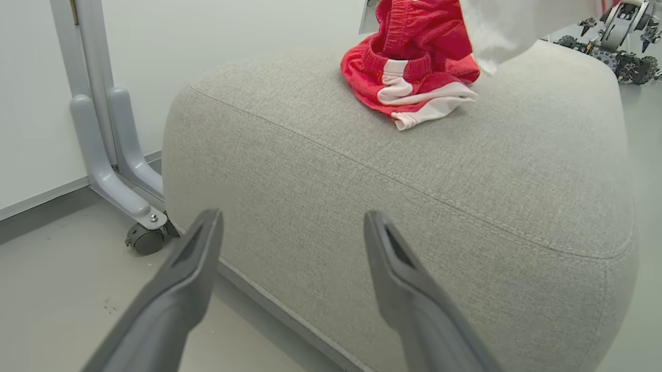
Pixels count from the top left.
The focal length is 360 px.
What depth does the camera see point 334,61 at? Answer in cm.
Its depth is about 49.6 centimeters.
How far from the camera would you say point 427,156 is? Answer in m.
The camera is 0.339 meters from point 427,156.
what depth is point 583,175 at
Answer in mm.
About 350 millimeters from the camera.
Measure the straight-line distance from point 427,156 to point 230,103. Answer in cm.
Estimated: 22.9 centimeters.
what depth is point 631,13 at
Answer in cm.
It's roughly 241.5 centimeters from the lens.
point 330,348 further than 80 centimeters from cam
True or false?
false
